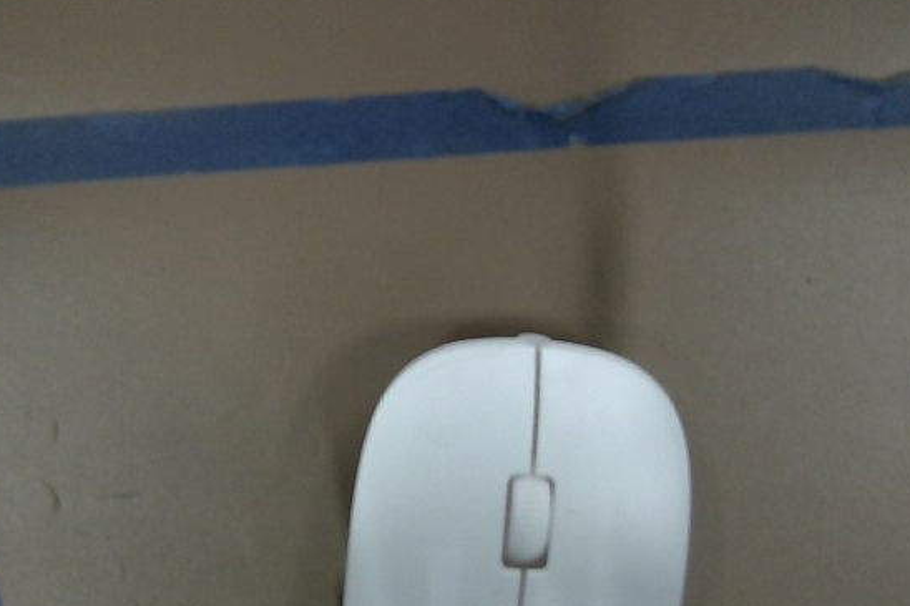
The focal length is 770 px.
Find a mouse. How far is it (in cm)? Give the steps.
Position in the image: (518, 528)
Edge pixels: (347, 551), (683, 579)
Size in the image = sqrt((683 - 347)^2 + (579 - 551)^2) = 337 px
Real size: about 5.7 cm
Depth = focal length * real size / size in the image = 770 * 5.7 / 337 = 13.0 cm
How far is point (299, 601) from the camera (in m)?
0.155
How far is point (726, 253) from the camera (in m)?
0.136
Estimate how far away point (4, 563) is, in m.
0.147
